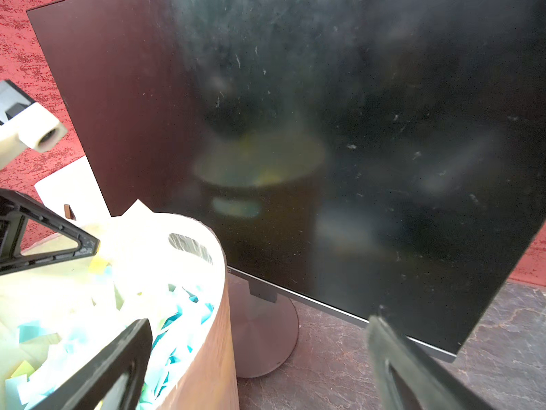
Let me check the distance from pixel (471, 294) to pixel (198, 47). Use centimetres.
~34.9 centimetres

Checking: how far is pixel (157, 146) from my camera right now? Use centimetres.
The depth is 31.9 centimetres.

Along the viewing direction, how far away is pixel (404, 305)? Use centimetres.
It's 27.1 centimetres away.

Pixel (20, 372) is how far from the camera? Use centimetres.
Pixel (20, 372) sits about 23.6 centimetres away.

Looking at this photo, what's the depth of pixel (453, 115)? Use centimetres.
Somewhere near 17.6 centimetres.

